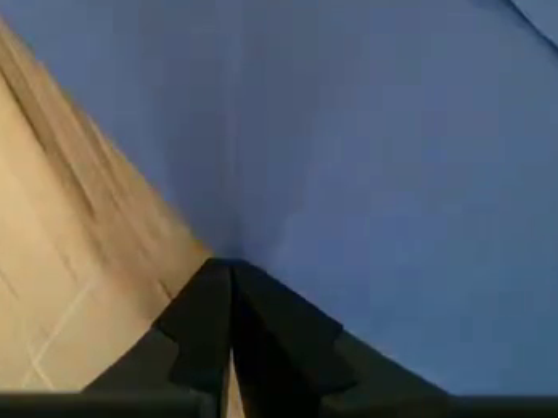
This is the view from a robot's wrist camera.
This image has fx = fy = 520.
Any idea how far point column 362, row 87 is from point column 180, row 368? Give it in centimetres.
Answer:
Around 7.1 cm.
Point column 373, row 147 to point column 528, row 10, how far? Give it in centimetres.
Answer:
Around 4.0 cm.
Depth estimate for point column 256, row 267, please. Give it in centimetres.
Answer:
Around 9.8 cm.
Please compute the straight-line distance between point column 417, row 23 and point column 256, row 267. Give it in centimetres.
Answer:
Around 5.9 cm.
